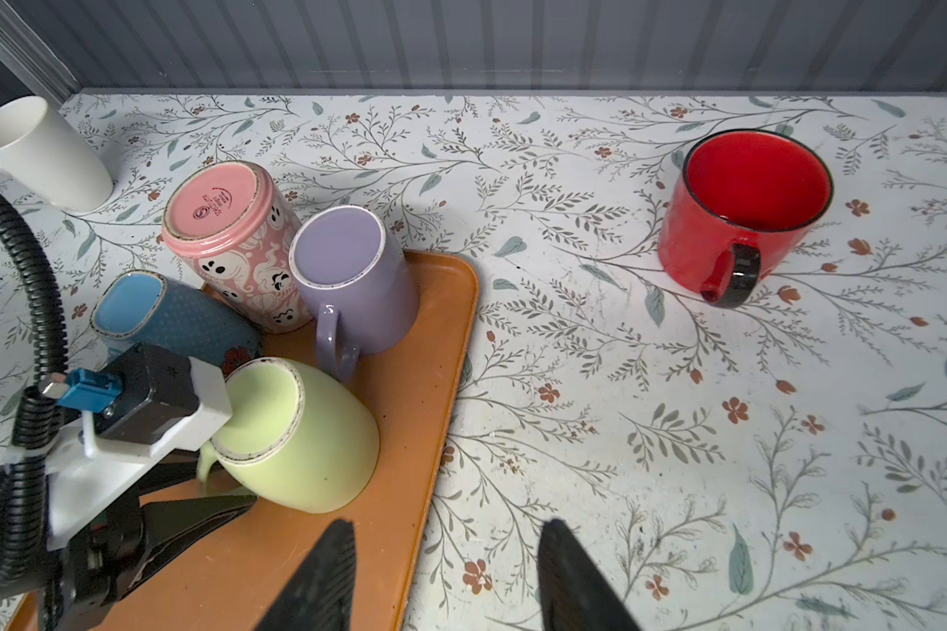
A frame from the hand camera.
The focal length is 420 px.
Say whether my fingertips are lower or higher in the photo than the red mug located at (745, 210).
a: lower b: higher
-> a: lower
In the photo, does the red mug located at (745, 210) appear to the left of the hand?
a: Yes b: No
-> b: No
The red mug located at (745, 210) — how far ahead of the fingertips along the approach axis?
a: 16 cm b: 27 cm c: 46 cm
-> b: 27 cm
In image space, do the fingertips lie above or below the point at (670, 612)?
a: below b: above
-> b: above
